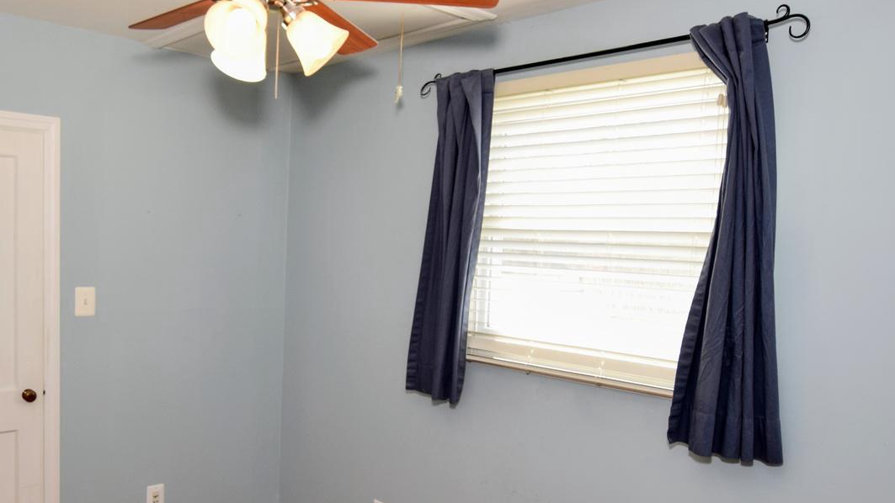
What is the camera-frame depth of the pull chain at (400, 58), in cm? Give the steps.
Edge pixels: (403, 22), (396, 107)
True size across the view ≈ 32.7 cm
Size in the image = √((403 − 396)² + (107 − 22)²) = 85 px
Focal length ≈ 860 px
Distance from the camera = focal length × true size / size in the image = 860 × 32.7 / 85 = 330.8 cm
